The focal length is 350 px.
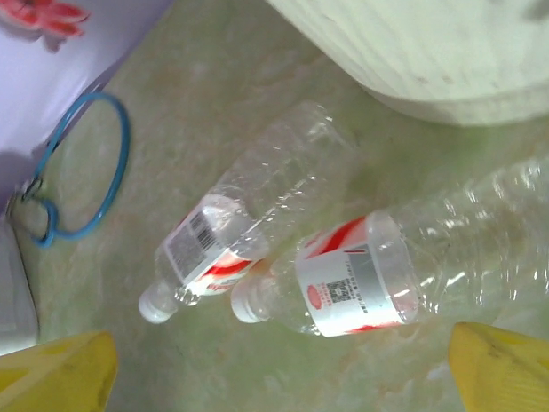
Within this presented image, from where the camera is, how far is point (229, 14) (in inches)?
13.98

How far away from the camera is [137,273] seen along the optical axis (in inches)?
15.00

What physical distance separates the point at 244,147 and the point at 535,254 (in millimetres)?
230

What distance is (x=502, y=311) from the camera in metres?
0.195

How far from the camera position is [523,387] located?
66mm

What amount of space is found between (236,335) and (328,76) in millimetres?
229

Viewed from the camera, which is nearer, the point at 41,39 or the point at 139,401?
the point at 139,401

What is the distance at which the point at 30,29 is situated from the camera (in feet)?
1.316

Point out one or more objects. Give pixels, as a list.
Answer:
- bin (450, 49)

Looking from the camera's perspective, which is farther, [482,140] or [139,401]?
[139,401]

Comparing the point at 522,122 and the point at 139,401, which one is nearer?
the point at 522,122

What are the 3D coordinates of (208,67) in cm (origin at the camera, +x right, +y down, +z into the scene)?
(-6.9, -14.5, 36.2)

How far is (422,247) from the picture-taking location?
6.97 inches

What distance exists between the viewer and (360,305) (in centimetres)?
18.1

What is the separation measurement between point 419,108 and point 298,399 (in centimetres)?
22.0

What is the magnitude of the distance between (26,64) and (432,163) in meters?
0.487

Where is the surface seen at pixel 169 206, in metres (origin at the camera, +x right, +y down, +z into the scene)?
(-0.112, 0.000, 0.367)

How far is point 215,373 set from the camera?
0.303 meters
